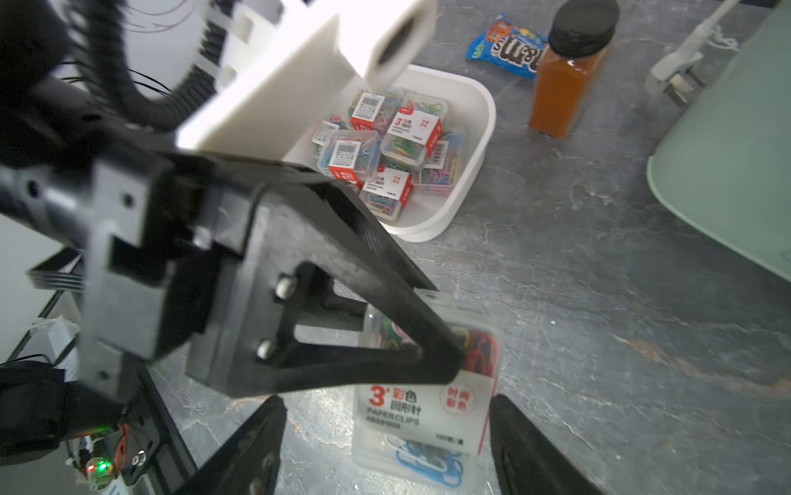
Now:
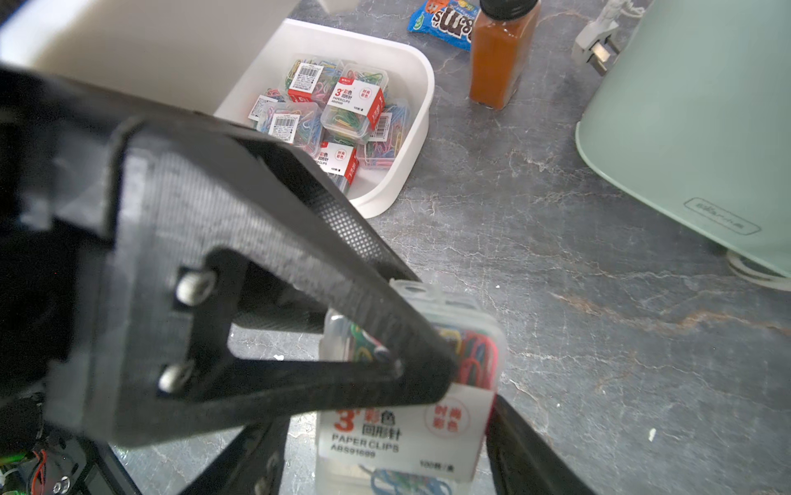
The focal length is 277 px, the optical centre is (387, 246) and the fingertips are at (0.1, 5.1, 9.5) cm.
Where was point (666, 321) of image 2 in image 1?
[753, 381]
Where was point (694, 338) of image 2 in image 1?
[787, 405]
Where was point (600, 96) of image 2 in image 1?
[677, 131]
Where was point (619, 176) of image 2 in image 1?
[697, 216]
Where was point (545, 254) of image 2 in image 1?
[607, 293]
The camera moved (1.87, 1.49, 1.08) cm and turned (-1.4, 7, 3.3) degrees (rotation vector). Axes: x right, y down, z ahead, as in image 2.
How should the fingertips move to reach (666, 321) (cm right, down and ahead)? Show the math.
In image 1: (753, 381)
Lens distortion: small, but non-square pixels can throw off triangulation
Estimated depth ≈ 21.9 cm
Right of the camera ≈ 22.2 cm
Down from the camera ≈ 5.5 cm
From the fingertips = (right, down, depth) − fingertips = (22.2, 5.5, 21.9) − (0.1, 5.1, 9.5) = (22.1, 0.4, 12.4) cm
Between the fingers? no
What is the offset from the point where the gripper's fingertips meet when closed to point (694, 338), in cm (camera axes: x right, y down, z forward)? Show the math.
In image 1: (787, 405)
Lens distortion: small, but non-square pixels can throw off triangulation
Estimated depth ≈ 21.2 cm
Right of the camera ≈ 23.7 cm
Down from the camera ≈ 6.6 cm
From the fingertips = (right, down, depth) − fingertips = (23.7, 6.6, 21.2) − (0.1, 5.1, 9.5) = (23.6, 1.5, 11.7) cm
Between the fingers? no
